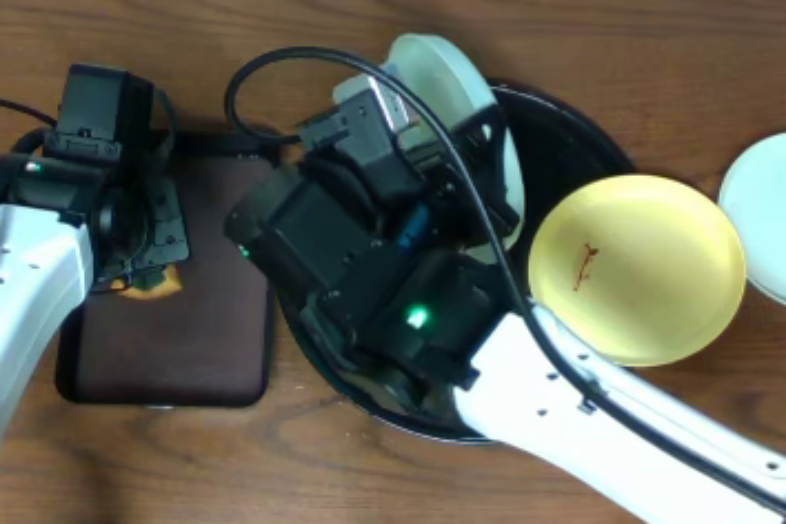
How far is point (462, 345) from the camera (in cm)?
50.1
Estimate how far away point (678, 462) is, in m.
0.45
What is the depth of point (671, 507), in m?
0.45
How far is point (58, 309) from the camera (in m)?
0.56
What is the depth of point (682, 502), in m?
0.44
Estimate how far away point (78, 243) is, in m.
0.56
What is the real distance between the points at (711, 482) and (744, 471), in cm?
1.5
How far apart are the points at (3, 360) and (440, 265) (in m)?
0.23
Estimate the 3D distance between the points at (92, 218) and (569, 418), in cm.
28.5
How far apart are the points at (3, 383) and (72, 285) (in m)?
0.08
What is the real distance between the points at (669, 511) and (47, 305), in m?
0.33
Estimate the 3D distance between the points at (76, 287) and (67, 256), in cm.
2.6
